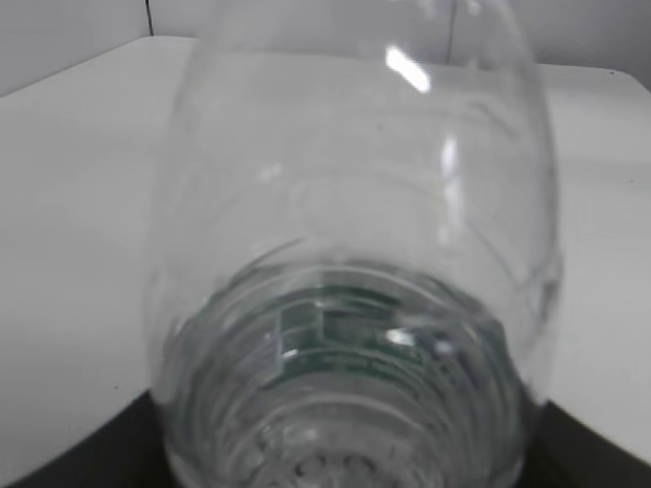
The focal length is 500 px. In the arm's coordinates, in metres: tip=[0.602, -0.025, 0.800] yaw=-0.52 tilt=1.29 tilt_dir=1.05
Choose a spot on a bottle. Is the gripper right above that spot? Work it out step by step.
Bottle: at (399, 177)
Where the gripper would land: (332, 472)
Error right in the image ≈ 0.041 m
Error up in the image ≈ 0.192 m
Image right, in the arm's axes = (cos(yaw), sin(yaw)) = (cos(-0.52), sin(-0.52)) = (0.868, -0.497)
Image up, in the arm's axes = (-sin(yaw), cos(yaw)) = (0.497, 0.868)
Move = error right · image right + error up · image up = 0.041 · (0.868, -0.497) + 0.192 · (0.497, 0.868) = (0.131, 0.146) m
New position = tip + move = (0.602, -0.025) + (0.131, 0.146) = (0.733, 0.121) m
Distance to move = √(0.131² + 0.146²) = 0.196 m
Lined up (within 0.02 m)? 0.196 ≥ 0.02, so no
